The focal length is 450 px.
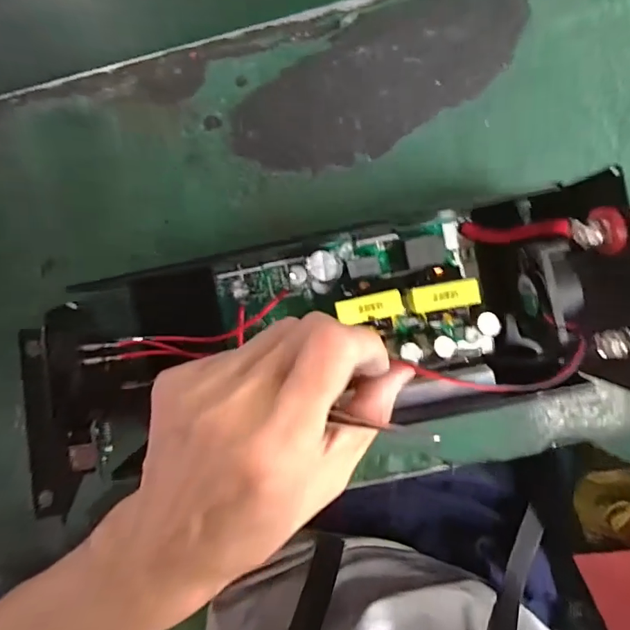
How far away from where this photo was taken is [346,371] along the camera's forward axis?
159 mm

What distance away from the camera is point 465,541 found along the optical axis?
17.35 inches

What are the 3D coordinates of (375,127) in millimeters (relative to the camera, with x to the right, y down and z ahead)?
(36, -110, 258)

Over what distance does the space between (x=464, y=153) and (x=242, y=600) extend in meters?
0.40

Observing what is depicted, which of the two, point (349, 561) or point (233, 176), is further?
point (349, 561)

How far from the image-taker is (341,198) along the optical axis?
10.58 inches

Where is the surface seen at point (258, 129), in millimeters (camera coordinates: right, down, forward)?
(-33, -111, 267)

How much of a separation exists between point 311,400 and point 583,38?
251mm

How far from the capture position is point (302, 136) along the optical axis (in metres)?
0.26

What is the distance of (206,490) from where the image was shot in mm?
163

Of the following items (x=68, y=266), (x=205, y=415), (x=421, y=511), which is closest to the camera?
(x=205, y=415)

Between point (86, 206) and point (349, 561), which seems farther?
point (349, 561)

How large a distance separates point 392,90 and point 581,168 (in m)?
0.12

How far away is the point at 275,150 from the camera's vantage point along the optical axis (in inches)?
10.52

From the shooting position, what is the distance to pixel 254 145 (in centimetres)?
26.9

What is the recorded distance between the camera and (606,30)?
236 millimetres

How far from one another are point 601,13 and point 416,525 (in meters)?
0.44

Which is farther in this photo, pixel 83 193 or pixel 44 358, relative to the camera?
pixel 83 193

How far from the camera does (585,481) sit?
94.9 centimetres

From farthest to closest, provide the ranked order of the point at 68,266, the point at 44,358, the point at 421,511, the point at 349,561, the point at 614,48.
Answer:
the point at 421,511, the point at 349,561, the point at 68,266, the point at 614,48, the point at 44,358

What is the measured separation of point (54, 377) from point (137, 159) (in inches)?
5.31

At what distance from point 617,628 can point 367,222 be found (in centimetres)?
116.5

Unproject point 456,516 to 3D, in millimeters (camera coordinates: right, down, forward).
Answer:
(141, 200, 445)
